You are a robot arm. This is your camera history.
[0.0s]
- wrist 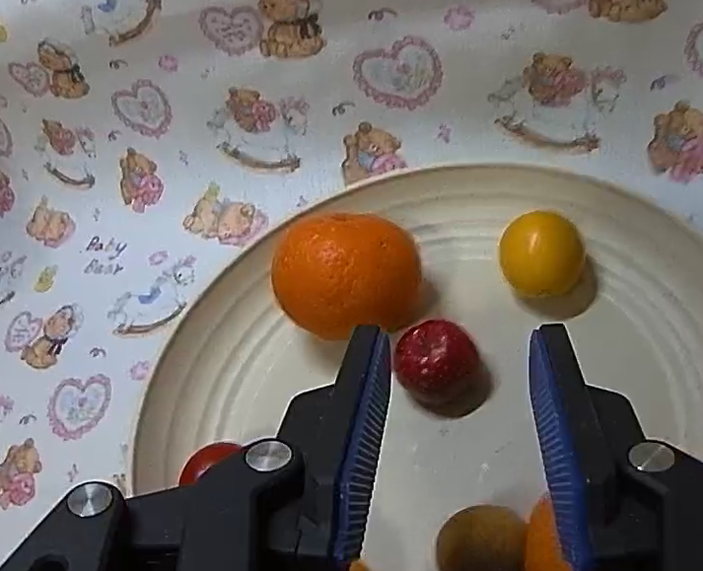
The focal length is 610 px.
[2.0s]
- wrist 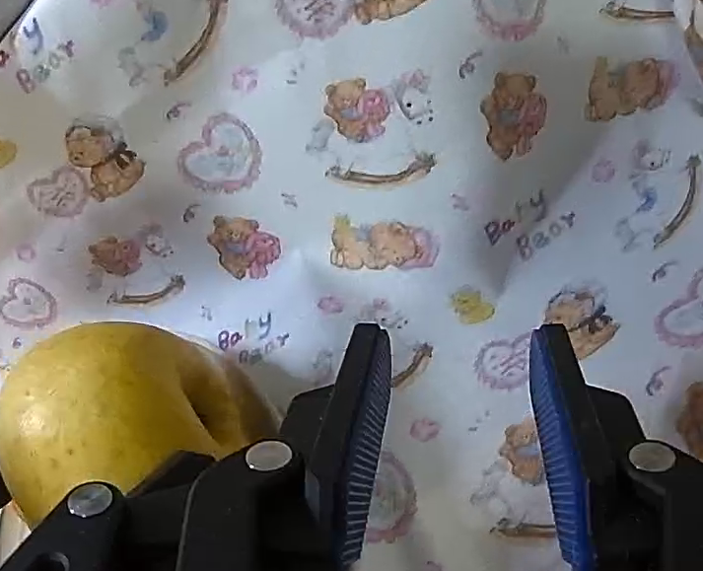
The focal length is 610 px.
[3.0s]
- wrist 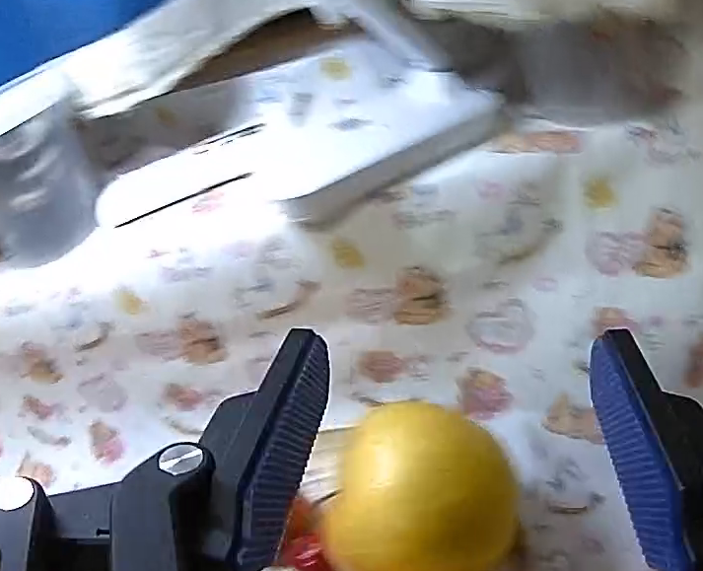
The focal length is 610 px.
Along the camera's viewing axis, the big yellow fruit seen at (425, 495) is 0.221 metres out.
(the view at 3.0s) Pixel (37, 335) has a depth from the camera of 0.359 metres.
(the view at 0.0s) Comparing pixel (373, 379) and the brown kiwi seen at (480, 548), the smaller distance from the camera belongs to pixel (373, 379).
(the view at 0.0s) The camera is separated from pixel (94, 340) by 0.263 metres.
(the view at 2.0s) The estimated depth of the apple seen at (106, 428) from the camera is 0.147 metres.
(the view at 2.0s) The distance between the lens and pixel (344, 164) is 0.225 metres.
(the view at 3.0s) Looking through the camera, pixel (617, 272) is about 0.293 metres away.
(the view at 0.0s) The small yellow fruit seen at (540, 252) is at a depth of 0.183 metres.
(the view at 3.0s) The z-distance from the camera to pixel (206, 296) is 0.330 metres.
